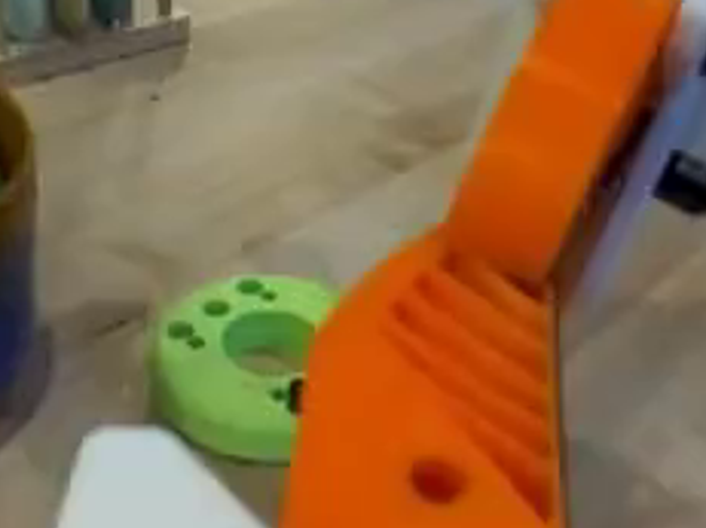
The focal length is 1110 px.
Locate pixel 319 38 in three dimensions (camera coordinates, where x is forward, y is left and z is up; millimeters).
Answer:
(681, 20, 137)

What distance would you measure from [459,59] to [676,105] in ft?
1.464

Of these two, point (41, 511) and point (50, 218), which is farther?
point (50, 218)

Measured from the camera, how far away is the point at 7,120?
0.376m

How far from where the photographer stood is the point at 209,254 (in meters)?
0.484

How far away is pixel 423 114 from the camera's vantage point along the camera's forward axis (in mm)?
615

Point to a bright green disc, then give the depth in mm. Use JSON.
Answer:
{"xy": [236, 361], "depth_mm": 416}

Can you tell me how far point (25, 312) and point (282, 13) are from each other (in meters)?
0.387

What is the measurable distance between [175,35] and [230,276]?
0.225m

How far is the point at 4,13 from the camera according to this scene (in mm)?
578

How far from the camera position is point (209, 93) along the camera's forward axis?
60.6 cm

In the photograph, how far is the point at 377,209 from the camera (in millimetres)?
530

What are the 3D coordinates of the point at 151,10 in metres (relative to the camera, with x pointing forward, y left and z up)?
(0.680, 0.122, 0.153)

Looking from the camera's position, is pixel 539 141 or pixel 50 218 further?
pixel 50 218

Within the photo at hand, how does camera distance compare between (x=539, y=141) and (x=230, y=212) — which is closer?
(x=539, y=141)

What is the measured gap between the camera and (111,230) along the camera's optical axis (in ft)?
1.612

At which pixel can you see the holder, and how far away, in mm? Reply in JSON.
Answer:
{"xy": [90, 53], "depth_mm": 611}

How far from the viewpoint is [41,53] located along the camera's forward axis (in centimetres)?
59.3

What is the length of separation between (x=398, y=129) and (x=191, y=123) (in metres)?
0.110
